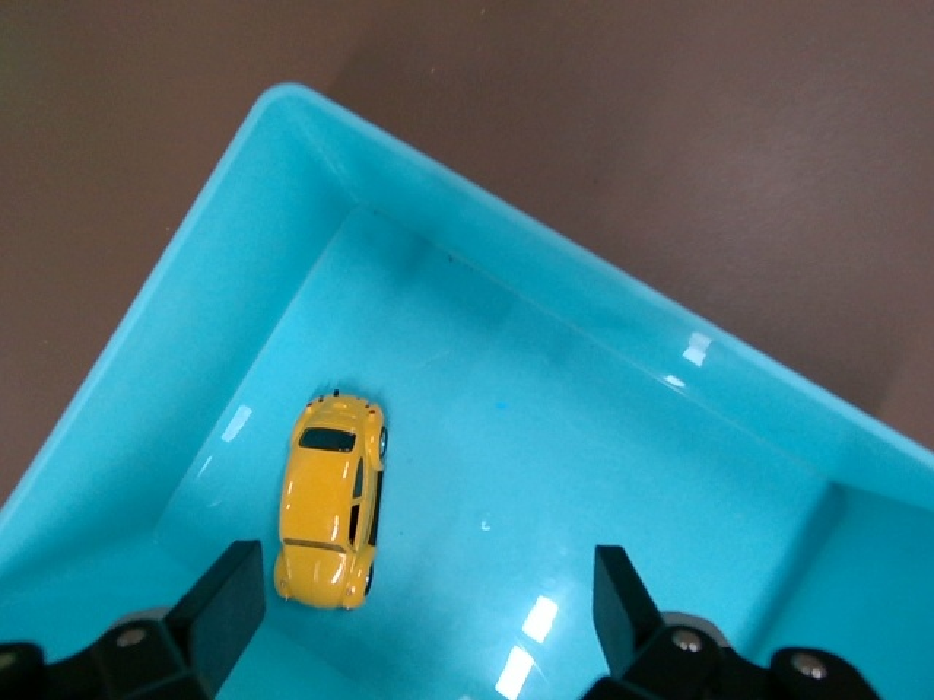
**What's your best estimate of how long the car is? Roughly is fine.**
10 centimetres.

**Would a ruler show the car as wider than 3 centimetres? Write 1 for yes and 0 for no.**
1

**i need the depth for the car
Roughly is fine.**
27 centimetres.

